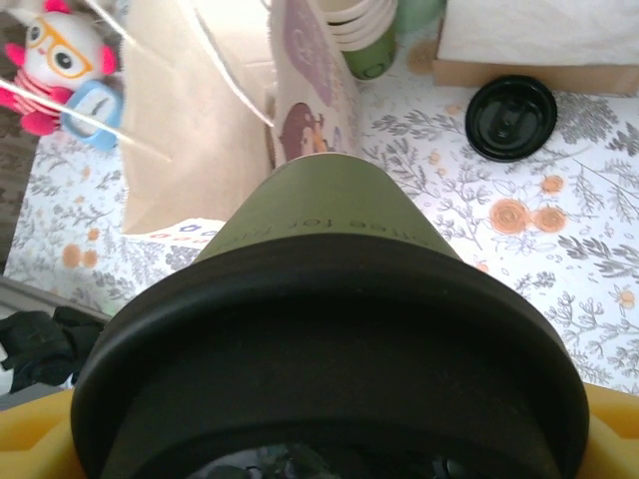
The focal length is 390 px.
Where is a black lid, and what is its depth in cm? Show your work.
Pixel: (511, 115)
Edges: (511, 76), (511, 161)
Size in pixels = 161 - 76 = 85 px
Physical size: about 9.0 cm
Distance = focal length * physical size / size in pixels = 390 * 9.0 / 85 = 41.3 cm
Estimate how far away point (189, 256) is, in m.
0.554
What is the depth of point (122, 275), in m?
0.586
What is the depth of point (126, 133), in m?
0.277
